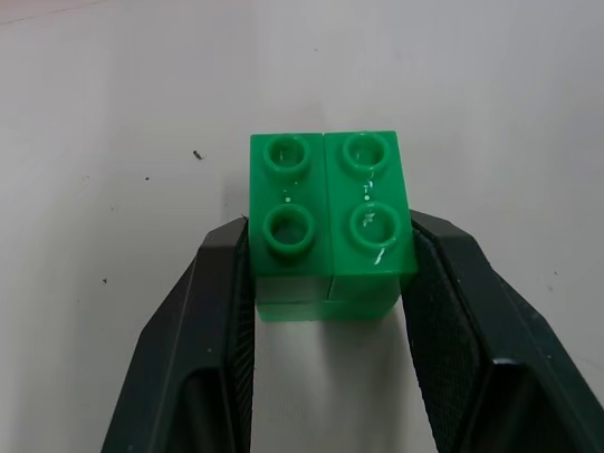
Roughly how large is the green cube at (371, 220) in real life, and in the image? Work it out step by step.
True size ≈ 3.7 cm
Endpoints: (368, 132), (374, 302)
Size in the image = √((374 - 368)² + (302 - 132)²) = 170 px
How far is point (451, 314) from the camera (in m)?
0.066
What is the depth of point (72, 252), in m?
0.124
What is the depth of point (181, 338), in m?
0.063
